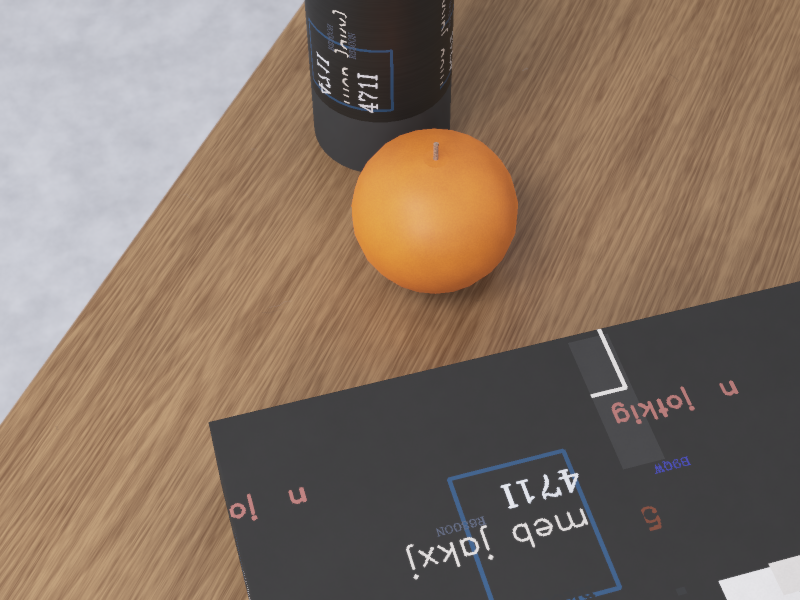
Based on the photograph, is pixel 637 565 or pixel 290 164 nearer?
pixel 637 565

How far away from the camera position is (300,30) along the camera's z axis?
859 millimetres

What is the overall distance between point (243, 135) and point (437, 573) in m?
0.32

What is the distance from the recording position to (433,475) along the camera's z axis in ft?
2.01

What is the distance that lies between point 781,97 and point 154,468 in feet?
1.34

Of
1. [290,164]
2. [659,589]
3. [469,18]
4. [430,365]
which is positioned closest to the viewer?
[659,589]

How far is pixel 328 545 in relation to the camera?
59.2cm

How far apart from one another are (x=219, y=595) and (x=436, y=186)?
0.21 metres

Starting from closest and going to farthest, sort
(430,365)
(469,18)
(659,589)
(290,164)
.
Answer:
(659,589) → (430,365) → (290,164) → (469,18)

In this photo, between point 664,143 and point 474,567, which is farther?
point 664,143

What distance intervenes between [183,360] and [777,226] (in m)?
0.32

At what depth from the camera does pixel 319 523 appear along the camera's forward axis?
1.962 ft

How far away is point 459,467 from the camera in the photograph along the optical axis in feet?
2.01

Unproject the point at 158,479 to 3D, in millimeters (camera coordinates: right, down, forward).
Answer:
(-112, 83, 673)

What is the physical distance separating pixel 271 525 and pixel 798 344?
249 millimetres

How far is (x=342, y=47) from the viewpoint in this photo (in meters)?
0.72

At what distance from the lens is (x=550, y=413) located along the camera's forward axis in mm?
630

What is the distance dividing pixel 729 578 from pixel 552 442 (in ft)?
0.30

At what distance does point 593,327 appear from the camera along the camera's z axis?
725 millimetres

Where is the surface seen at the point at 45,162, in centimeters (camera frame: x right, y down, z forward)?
(-50.5, -19.6, 206.6)

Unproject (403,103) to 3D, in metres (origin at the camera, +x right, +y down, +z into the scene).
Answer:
(0.002, -0.101, 0.749)

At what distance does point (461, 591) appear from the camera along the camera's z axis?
1.900 feet
